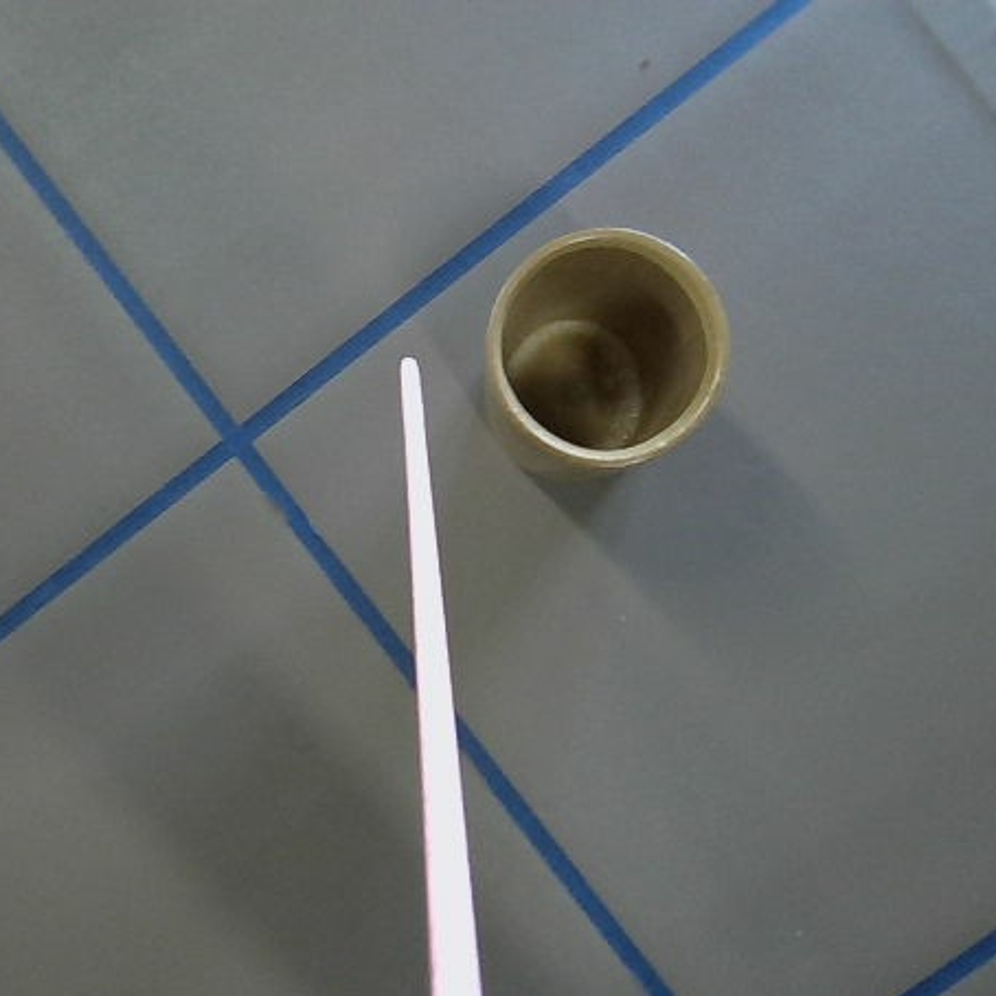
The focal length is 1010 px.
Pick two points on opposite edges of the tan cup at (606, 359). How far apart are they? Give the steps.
True size ≈ 8.3 cm
Endpoints: (589, 231), (622, 467)
Size in pixels = √((622 − 589)² + (467 − 231)²) = 238 px
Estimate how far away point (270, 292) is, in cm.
49.2
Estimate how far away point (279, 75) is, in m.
0.490
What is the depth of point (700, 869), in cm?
47.4
